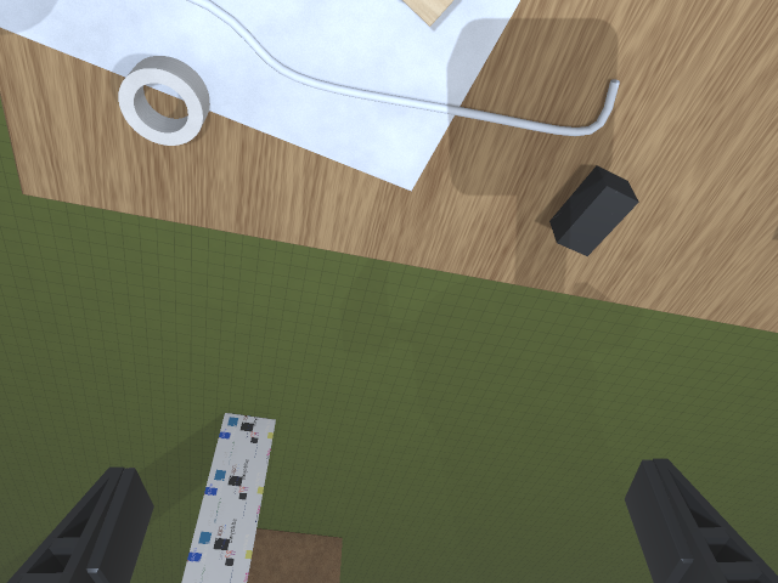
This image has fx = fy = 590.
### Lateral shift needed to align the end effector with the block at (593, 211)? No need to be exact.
14 cm right

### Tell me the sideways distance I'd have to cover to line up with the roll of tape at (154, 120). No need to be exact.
14 cm left

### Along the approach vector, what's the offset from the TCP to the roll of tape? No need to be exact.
29 cm

